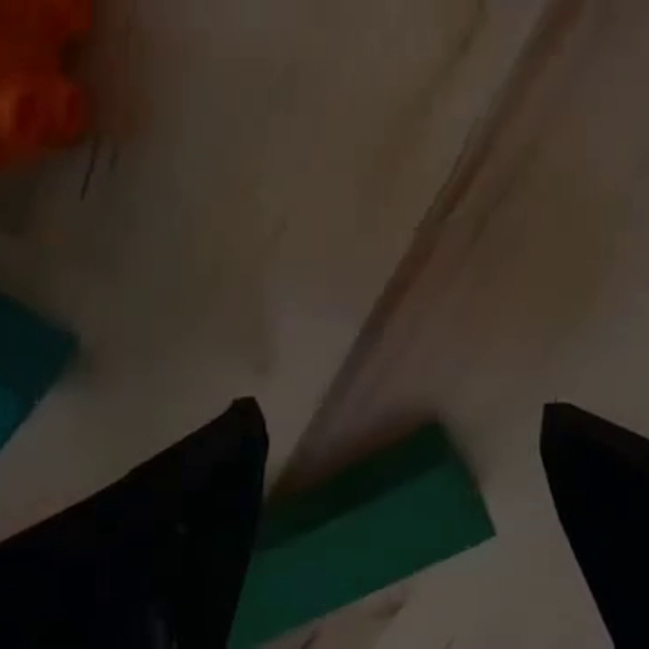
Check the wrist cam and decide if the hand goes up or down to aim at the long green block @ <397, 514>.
Down

